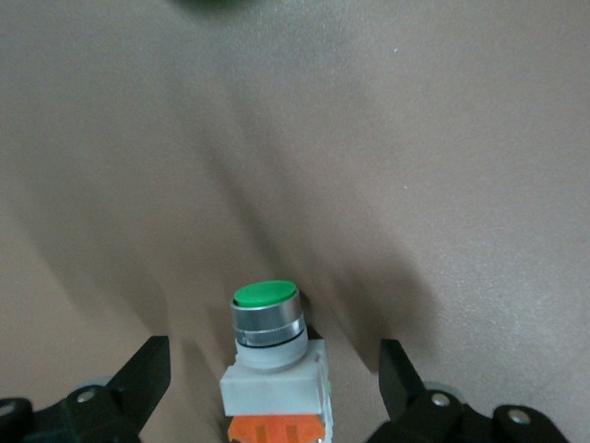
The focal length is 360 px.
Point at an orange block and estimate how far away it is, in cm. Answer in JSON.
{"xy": [246, 428], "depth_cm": 13.1}
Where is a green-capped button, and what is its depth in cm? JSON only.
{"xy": [261, 294], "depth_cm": 13.3}
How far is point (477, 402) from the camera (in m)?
0.145
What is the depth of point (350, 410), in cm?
15.4
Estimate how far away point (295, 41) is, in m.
0.134
